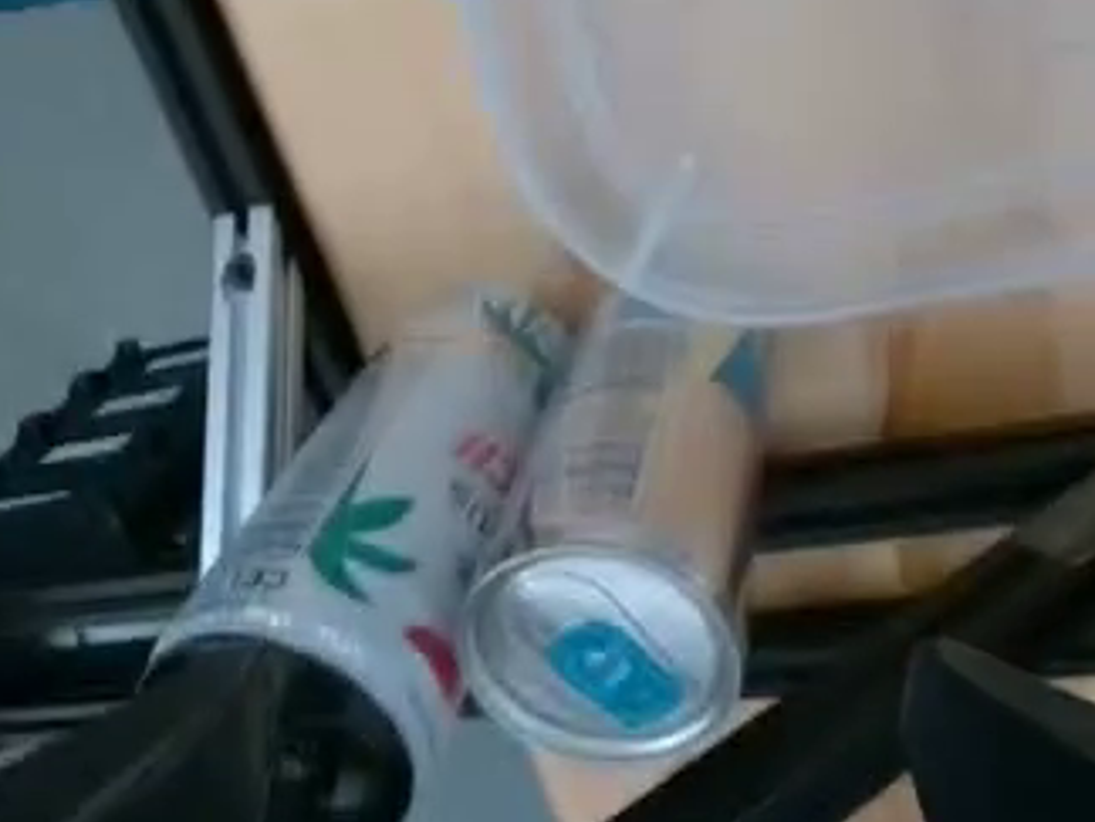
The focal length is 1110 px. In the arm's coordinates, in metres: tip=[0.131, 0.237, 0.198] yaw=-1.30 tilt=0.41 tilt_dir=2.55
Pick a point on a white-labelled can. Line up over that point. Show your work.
White-labelled can: at (603, 620)
Where the gripper would land: (808, 115)
Gap right in the image ≈ -0.016 m
Gap up in the image ≈ -0.056 m
Image right, in the arm's axes = (cos(yaw), sin(yaw)) = (cos(-1.30), sin(-1.30)) = (0.267, -0.964)
Image up, in the arm's axes = (-sin(yaw), cos(yaw)) = (0.964, 0.267)
Move = gap right × image right + gap up × image up = -0.016 × (0.267, -0.964) + (-0.056) × (0.964, 0.267) = (-0.058, 0.000) m
Target = tip + move = (0.131, 0.237) + (-0.058, 0.000) = (0.073, 0.237) m
Length of the move = √((-0.058)² + 0.000²) = 0.058 m
Lined up already (within 0.02 m)? 0.058 ≥ 0.02, so no
